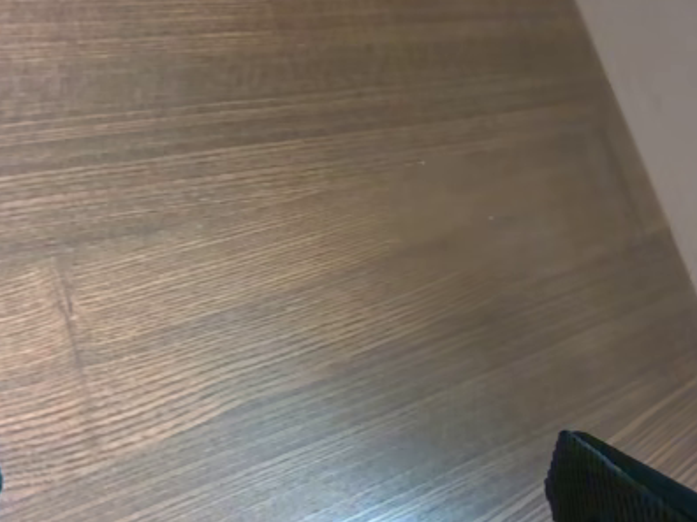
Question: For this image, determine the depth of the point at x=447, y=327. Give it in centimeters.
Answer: approx. 38.0cm

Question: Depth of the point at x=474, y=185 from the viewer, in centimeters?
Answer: approx. 42.1cm

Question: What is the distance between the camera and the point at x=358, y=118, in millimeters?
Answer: approx. 380mm

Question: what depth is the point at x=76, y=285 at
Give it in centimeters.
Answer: approx. 26.5cm

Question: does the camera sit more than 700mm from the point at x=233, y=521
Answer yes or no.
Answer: no

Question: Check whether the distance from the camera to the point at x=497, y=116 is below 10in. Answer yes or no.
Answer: no

